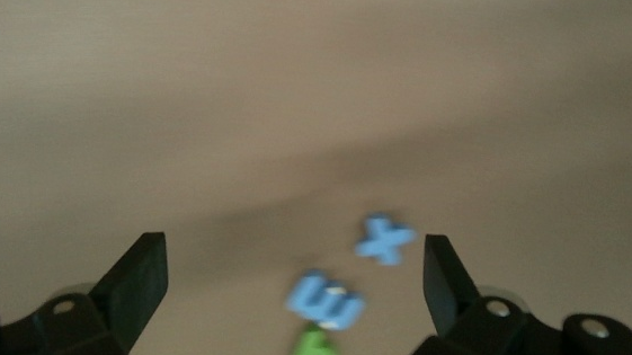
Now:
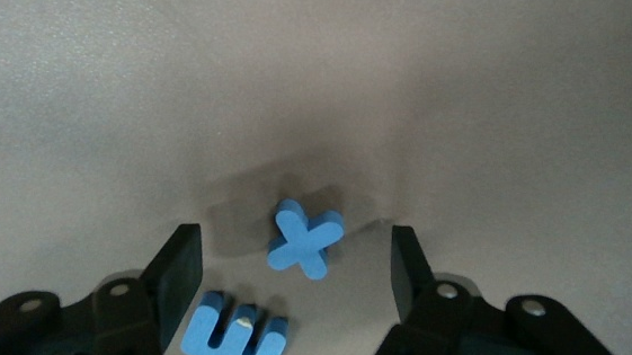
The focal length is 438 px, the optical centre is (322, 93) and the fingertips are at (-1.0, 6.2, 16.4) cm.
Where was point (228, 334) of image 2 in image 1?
[321, 297]
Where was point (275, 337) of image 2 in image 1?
[356, 302]
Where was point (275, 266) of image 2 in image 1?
[363, 253]
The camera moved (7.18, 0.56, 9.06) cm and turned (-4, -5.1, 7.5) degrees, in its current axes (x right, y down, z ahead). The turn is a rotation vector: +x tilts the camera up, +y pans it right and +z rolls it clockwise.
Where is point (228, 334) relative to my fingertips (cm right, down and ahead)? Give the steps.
In image 1: (321, 297)
Lens distortion: small
Without the rotation = (321, 297) rotated by (4, 5.1, -7.5) degrees = (384, 258)
Shift in x = 384 - 228 = 156 px
Pixels from centre = 384 - 322 = 62 px
Depth = (focal length · move right - pixels from centre · move ahead) / shift = (438 · 7.18 - 62 · 9.06) / 156 = (3144.84 - 561.72) / 156 = 2583.12 / 156 = 16.6 cm
Right of the camera = (x - centre x) · depth / focal length = (228 - 322) · 16.6 / 438 = -3.6 cm
Down from the camera = (y - centre y) · depth / focal length = (334 - 93) · 16.6 / 438 = 9.1 cm
Offset = (right, down, depth) - fingertips = (-3.6, 9.1, 16.6) - (-1.0, 6.2, 16.4) = (-2.6, 2.9, 0.2) cm
Would closing now pinch that exact spot? no
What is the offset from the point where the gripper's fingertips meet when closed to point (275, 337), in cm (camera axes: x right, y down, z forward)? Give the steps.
In image 1: (356, 302)
Lens distortion: small
Without the rotation = (356, 302) rotated by (4, 5.1, -7.5) degrees = (419, 260)
Shift in x = 419 - 275 = 144 px
Pixels from centre = 419 - 322 = 97 px
Depth = (focal length · move right - pixels from centre · move ahead) / shift = (438 · 7.18 - 97 · 9.06) / 144 = (3144.84 - 878.82) / 144 = 2266.02 / 144 = 15.7 cm
Right of the camera = (x - centre x) · depth / focal length = (275 - 322) · 15.7 / 438 = -1.7 cm
Down from the camera = (y - centre y) · depth / focal length = (337 - 93) · 15.7 / 438 = 8.7 cm
Offset = (right, down, depth) - fingertips = (-1.7, 8.7, 15.7) - (-1.0, 6.2, 16.4) = (-0.7, 2.5, -0.7) cm
Would closing now pinch that exact spot? no
